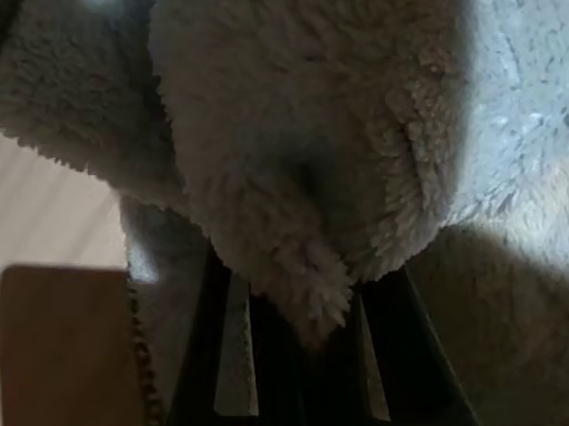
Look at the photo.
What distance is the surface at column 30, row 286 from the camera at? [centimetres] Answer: 16.0
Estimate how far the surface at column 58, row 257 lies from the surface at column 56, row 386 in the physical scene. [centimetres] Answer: 3.0
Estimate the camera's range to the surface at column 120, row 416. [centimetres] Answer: 16.1
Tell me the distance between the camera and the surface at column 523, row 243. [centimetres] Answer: 14.1
